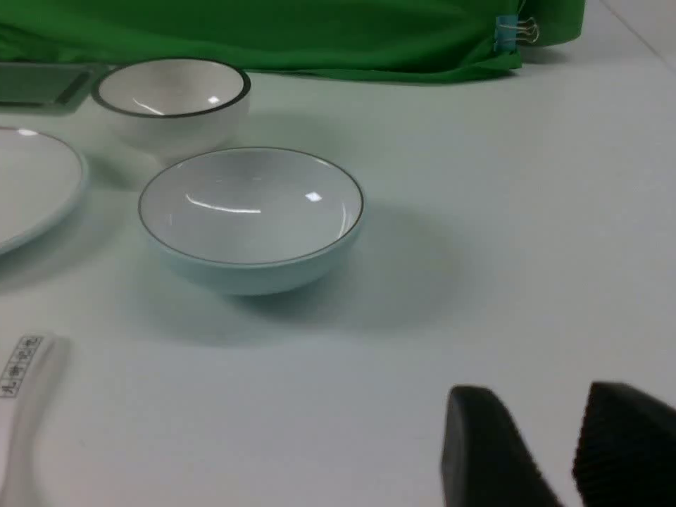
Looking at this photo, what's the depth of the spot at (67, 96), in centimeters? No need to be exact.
57
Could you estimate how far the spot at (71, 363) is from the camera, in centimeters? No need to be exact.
31
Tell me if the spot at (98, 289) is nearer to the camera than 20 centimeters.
no
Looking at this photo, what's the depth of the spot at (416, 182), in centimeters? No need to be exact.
47
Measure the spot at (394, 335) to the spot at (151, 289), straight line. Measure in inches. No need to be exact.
6
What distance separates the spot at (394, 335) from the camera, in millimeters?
337
